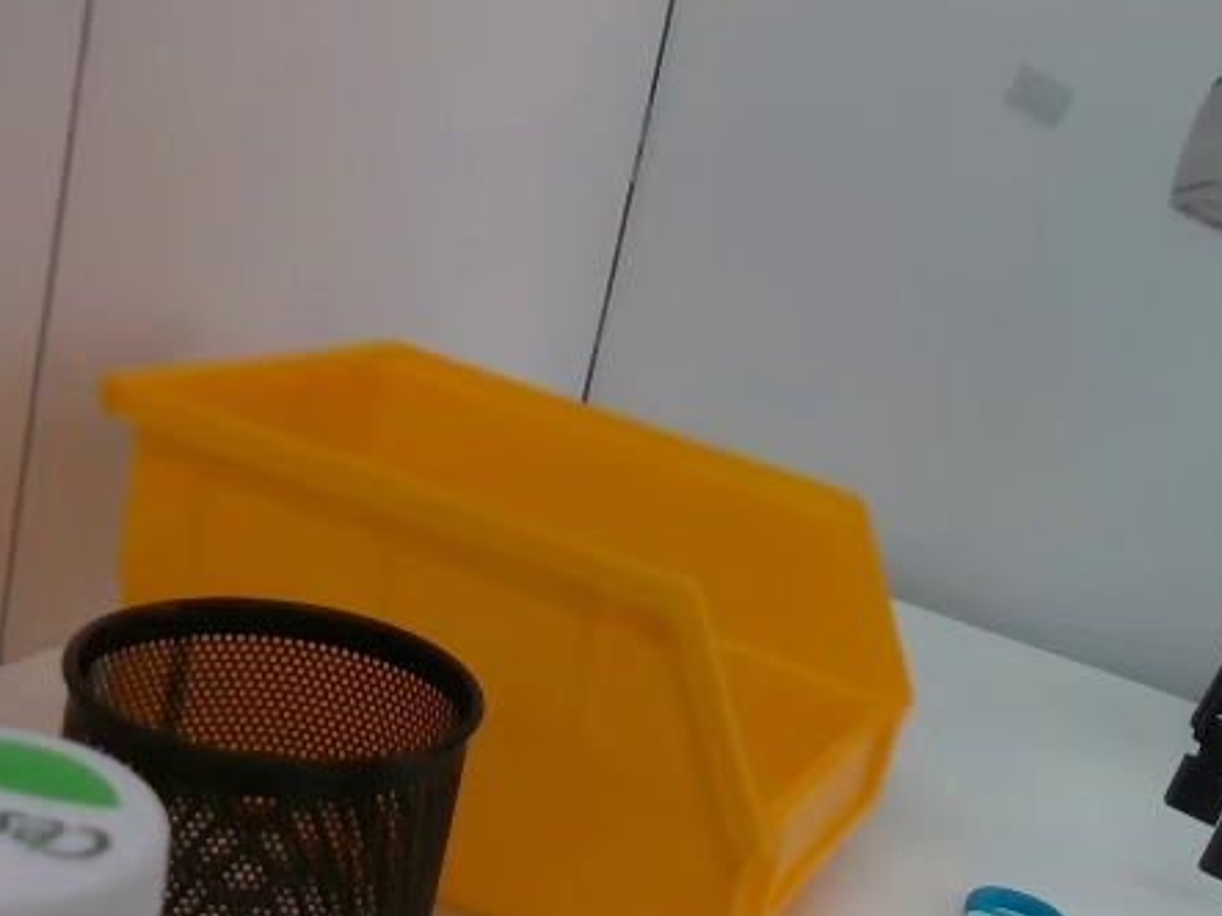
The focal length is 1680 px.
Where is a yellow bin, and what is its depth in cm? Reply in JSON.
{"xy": [666, 608], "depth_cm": 42.4}
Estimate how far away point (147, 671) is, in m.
0.37
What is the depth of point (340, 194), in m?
0.64
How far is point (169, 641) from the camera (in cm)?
37.4
